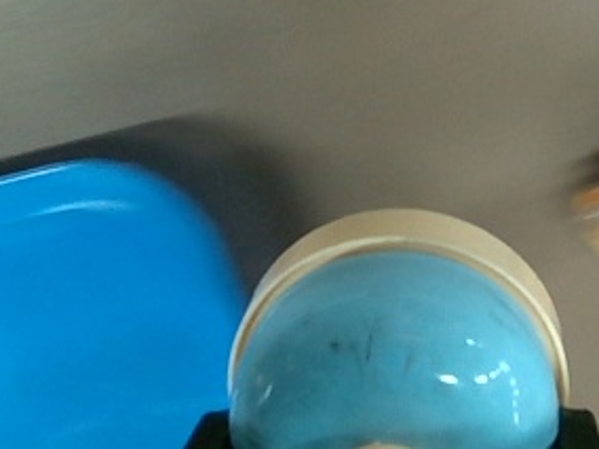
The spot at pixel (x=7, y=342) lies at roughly 12.6 inches from the camera.
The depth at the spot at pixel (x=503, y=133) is 9.5 inches.
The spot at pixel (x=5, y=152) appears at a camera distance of 11.3 inches.
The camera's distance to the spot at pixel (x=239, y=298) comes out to 10.6 inches.
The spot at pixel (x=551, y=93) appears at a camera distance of 9.2 inches.
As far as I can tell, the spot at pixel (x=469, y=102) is 9.5 inches from the camera.
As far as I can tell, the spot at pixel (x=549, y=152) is 9.5 inches from the camera.
